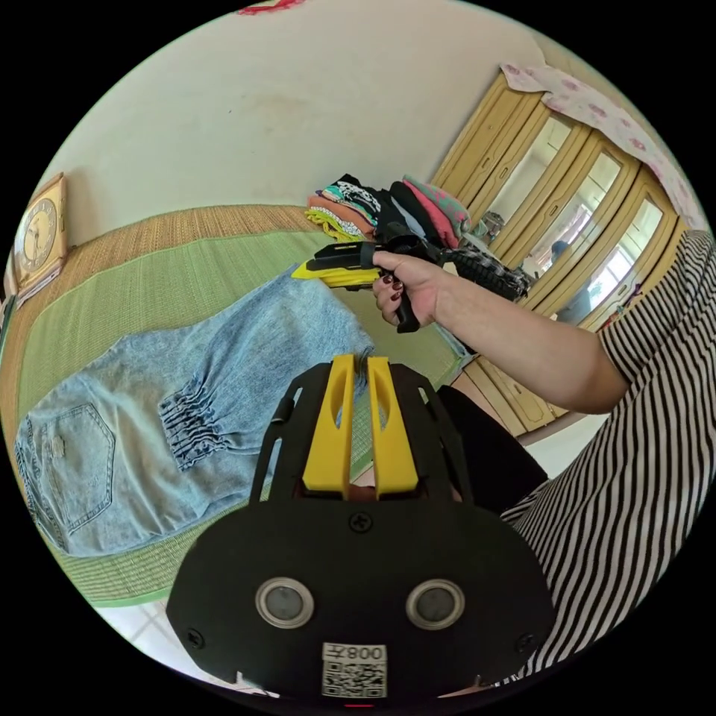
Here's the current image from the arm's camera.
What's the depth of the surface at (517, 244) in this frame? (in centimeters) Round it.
94 cm
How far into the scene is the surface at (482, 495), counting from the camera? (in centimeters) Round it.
31 cm
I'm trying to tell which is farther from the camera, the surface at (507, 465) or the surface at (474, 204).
the surface at (474, 204)
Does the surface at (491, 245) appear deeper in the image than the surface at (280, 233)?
yes
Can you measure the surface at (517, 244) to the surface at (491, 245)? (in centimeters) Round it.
17 cm
